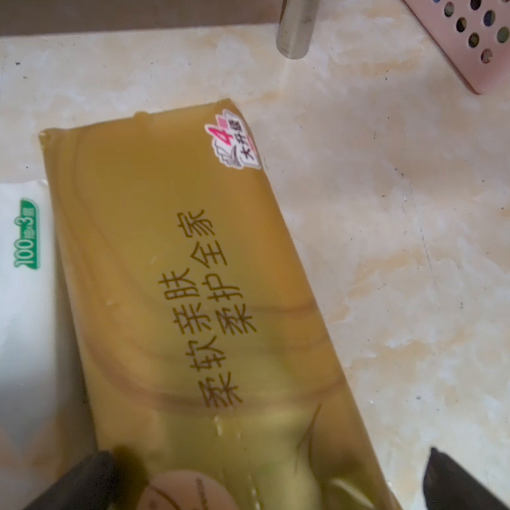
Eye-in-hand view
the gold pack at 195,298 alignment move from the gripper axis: Left: 0.8 inches / up: 1.5 inches.
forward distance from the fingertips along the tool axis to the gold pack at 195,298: 1.0 inches.
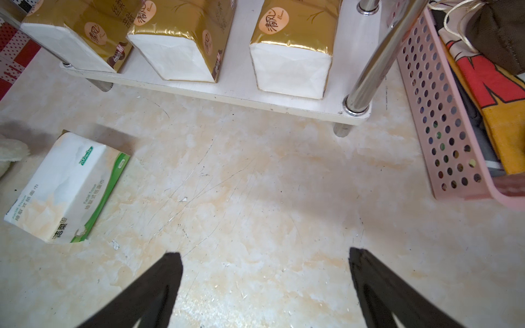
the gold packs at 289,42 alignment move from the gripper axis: Right: 0.9 inches / up: 4.1 inches.
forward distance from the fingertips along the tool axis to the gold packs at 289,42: 5.7 inches.
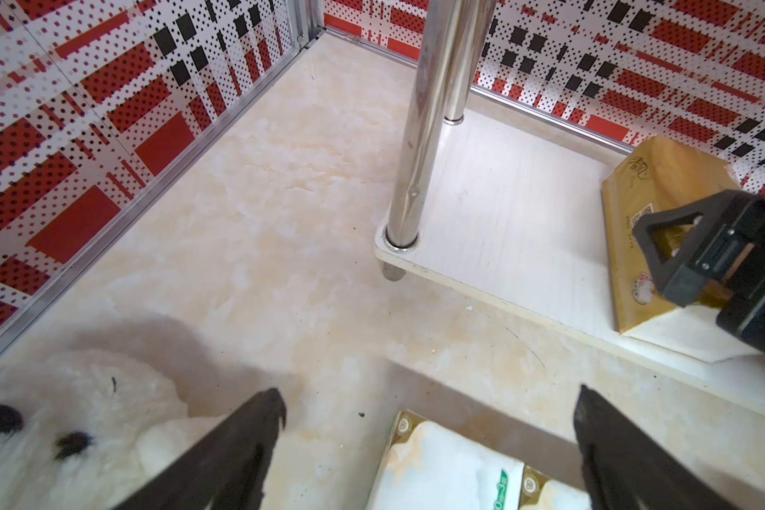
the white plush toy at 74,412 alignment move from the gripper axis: Left: 7.2 inches / down: 2.5 inches.
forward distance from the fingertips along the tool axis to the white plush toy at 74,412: 1.7 inches.
